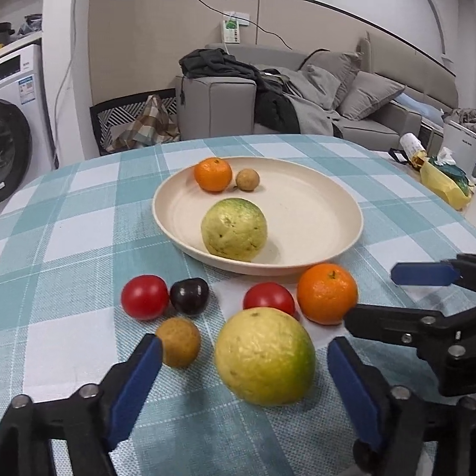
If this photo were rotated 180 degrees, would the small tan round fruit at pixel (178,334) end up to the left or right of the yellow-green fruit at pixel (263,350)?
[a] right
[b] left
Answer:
a
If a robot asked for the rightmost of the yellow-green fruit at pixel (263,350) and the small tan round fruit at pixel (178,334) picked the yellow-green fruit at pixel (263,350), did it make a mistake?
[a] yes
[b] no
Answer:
b
